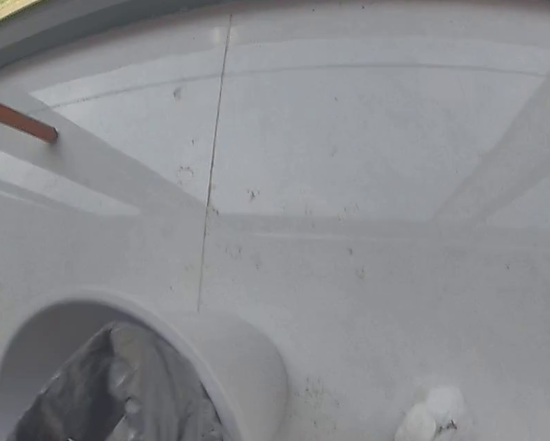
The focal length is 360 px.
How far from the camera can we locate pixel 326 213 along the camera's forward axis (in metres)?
0.427

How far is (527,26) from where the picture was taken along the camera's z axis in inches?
16.46

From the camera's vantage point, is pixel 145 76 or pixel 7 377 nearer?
pixel 7 377

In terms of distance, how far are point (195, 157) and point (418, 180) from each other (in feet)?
0.935

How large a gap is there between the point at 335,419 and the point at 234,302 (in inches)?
7.23

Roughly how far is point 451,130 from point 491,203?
98mm

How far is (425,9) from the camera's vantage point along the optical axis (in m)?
0.455

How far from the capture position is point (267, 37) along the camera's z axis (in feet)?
1.638

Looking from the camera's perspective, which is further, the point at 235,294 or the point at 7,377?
the point at 235,294

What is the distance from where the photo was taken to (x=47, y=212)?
53.0 cm

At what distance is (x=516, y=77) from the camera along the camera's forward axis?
40.8 centimetres

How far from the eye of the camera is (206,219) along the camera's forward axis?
0.461m

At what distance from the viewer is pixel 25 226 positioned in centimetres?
53.8

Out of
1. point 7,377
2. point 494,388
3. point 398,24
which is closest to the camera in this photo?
point 7,377

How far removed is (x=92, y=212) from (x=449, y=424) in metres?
0.533

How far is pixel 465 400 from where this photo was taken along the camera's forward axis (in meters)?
0.332

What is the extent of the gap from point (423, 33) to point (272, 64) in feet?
0.676

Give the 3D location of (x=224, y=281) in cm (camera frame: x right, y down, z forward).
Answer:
(-6.3, 7.4, 43.8)

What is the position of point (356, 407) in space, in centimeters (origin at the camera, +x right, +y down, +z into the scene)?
(9.5, 20.7, 37.1)

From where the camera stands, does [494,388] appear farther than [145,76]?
No

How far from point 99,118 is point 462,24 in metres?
0.550

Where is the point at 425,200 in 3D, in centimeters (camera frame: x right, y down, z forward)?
(17.2, -2.6, 40.4)

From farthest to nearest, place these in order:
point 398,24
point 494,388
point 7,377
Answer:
point 398,24 > point 494,388 > point 7,377
